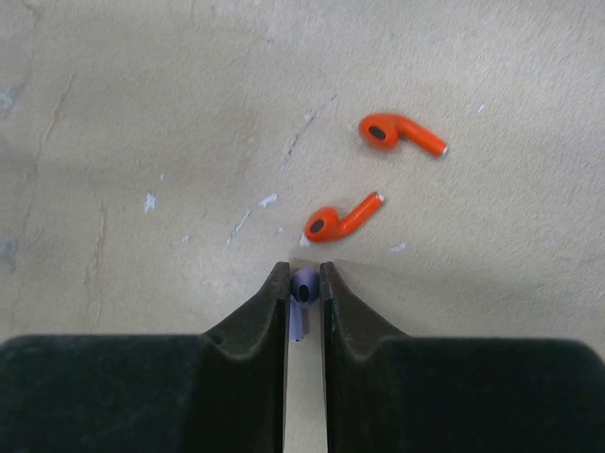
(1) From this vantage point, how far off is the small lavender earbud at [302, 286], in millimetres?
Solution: approximately 150mm
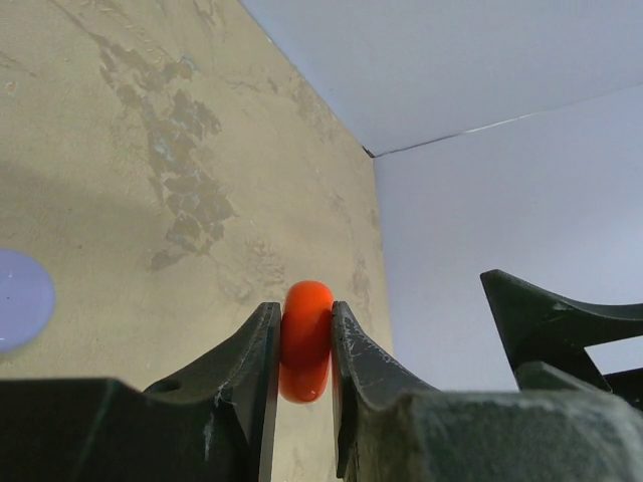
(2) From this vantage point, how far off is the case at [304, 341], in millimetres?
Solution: approximately 140mm
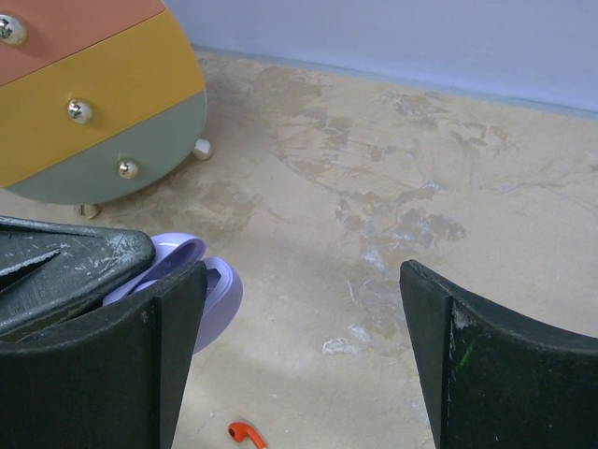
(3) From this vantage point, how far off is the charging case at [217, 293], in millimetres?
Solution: approximately 149mm
